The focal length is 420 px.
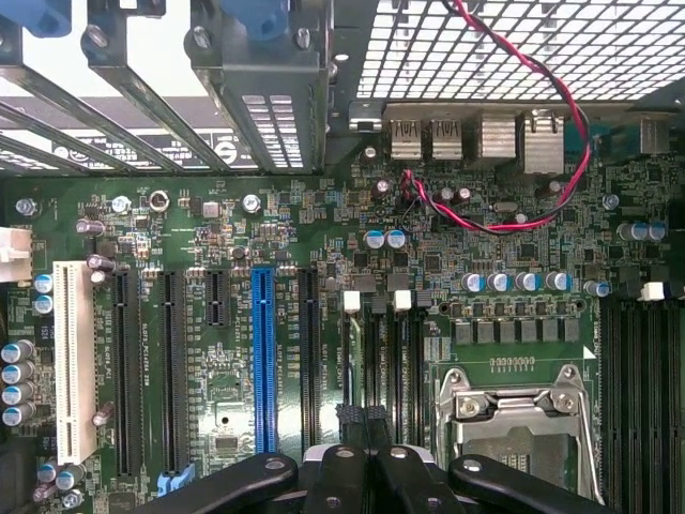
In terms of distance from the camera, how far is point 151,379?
192 millimetres

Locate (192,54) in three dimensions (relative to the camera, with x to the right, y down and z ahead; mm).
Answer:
(-31, -43, 86)

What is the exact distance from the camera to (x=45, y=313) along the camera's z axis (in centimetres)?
18.2

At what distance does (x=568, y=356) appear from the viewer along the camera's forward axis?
0.203 metres

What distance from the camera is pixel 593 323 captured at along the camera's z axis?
20.3cm

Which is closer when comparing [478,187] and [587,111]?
[587,111]

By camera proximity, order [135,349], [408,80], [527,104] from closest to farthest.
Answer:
1. [408,80]
2. [527,104]
3. [135,349]

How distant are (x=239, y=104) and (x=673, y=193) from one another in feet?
0.707

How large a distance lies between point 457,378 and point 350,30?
0.510 ft

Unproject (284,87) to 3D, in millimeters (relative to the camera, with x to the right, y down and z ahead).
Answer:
(-13, -39, 95)

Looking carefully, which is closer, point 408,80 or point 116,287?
point 408,80

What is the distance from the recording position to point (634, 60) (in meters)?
0.131

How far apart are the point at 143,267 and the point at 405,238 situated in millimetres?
121

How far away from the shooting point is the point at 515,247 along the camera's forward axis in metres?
0.201

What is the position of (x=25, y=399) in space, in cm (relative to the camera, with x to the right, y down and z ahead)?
(-14.1, 6.1, 18.5)

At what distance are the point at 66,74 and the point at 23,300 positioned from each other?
0.140m

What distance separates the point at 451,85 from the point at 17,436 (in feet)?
0.771

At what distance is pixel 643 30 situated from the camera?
4.47 inches

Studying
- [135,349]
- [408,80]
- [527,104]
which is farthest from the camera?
[135,349]

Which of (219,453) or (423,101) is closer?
(423,101)

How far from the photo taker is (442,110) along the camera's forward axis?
0.555 ft

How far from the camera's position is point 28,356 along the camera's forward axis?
0.186 meters

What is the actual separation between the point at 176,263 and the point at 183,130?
8.0cm
